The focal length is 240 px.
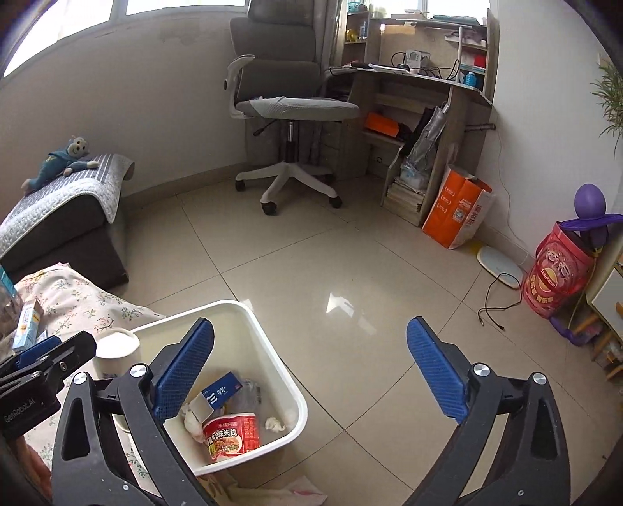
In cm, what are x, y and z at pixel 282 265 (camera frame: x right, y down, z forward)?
(-9.8, 3.7, 80.7)

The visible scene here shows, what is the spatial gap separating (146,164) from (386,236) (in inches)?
49.45

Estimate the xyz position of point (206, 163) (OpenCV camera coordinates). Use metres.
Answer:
(-0.602, -0.523, 1.219)

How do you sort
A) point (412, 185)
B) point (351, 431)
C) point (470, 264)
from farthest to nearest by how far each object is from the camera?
point (412, 185) → point (470, 264) → point (351, 431)

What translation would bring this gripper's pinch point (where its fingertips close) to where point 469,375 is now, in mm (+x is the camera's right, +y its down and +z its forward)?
(53, 5, -67)

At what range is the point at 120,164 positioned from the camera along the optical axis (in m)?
0.73

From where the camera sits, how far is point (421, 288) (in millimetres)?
760

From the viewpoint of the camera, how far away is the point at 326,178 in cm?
137.5

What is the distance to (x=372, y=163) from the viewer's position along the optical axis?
1527 millimetres

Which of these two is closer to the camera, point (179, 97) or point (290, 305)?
point (290, 305)

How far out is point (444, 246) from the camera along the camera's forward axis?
38.18 inches

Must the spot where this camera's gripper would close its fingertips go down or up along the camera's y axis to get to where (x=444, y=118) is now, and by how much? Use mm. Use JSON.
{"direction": "up", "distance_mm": 576}

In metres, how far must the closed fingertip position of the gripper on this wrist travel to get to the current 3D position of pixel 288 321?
0.53

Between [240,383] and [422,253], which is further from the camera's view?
[422,253]

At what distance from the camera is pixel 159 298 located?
2.088 ft

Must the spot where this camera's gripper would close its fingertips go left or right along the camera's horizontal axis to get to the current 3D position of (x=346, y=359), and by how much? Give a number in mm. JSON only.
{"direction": "right", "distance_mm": 86}

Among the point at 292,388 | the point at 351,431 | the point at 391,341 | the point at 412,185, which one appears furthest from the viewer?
the point at 412,185

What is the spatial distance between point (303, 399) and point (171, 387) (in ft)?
0.69

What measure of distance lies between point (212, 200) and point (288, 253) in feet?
1.90

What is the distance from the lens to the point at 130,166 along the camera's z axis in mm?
814

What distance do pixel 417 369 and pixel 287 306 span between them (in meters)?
0.40

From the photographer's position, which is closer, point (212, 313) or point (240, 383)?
point (212, 313)

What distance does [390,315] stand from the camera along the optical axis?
668 mm

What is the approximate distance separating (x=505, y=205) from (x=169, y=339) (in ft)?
4.43

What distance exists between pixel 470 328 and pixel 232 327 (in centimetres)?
69.9

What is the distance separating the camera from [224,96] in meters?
1.04

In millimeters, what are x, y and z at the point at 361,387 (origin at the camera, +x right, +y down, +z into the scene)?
(115, 311, 492)
